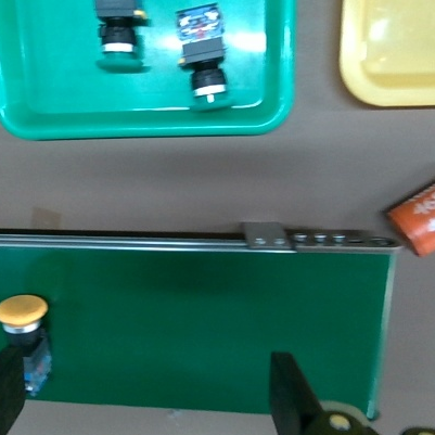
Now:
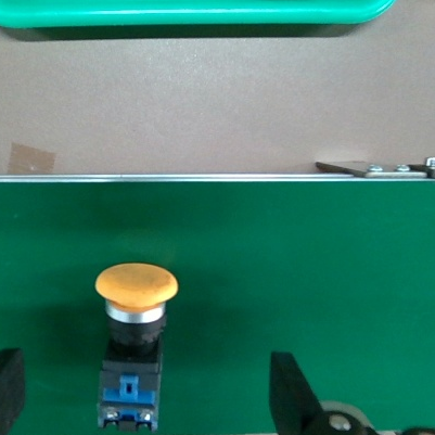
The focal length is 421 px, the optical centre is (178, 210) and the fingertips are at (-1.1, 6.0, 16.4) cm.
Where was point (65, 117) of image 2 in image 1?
[67, 191]
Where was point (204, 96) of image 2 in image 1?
[160, 178]
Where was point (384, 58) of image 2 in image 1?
[288, 150]
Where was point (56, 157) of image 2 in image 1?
[62, 216]
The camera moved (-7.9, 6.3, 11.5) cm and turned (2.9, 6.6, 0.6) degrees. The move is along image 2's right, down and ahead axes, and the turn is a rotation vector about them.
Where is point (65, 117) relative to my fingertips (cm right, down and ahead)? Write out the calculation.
Same point in image 1: (67, 191)
Lens distortion: small
Without the rotation = (67, 191) rotated by (-2.9, -6.6, -0.6) degrees = (13, 213)
Disparity in y = 213 - 117 = 96 px
Pixels from centre = 213 - 210 = 3 px
Depth = (focal length * move down - pixels from centre * move ahead) / disparity = (421 * 6.3 - 3 * 11.5) / 96 = (2652.3 - 34.5) / 96 = 2617.8 / 96 = 27.3 cm
Right of the camera = (x - centre x) * depth / focal length = (65 - 178) * 27.3 / 421 = -7.3 cm
Down from the camera = (y - centre y) * depth / focal length = (117 - 210) * 27.3 / 421 = -6.0 cm
From the fingertips = (right, down, depth) - fingertips = (-7.3, -6.0, 27.3) - (-1.1, 6.0, 16.4) = (-6.2, -12.0, 10.9) cm
Would the fingertips close on that exact spot? no
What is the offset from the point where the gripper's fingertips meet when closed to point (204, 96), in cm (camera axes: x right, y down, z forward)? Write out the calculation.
Same point in image 1: (160, 178)
Lens distortion: small
Without the rotation = (160, 178) rotated by (-2.9, -6.6, -0.6) degrees = (111, 200)
Disparity in y = 200 - 96 = 104 px
Pixels from centre = 200 - 210 = -10 px
Depth = (focal length * move down - pixels from centre * move ahead) / disparity = (421 * 6.3 - (-10) * 11.5) / 104 = (2652.3 - (-115)) / 104 = 2767.3 / 104 = 26.6 cm
Right of the camera = (x - centre x) * depth / focal length = (204 - 178) * 26.6 / 421 = 1.6 cm
Down from the camera = (y - centre y) * depth / focal length = (96 - 210) * 26.6 / 421 = -7.2 cm
From the fingertips = (right, down, depth) - fingertips = (1.6, -7.2, 26.6) - (-1.1, 6.0, 16.4) = (2.7, -13.2, 10.2) cm
Would the fingertips close on that exact spot? no
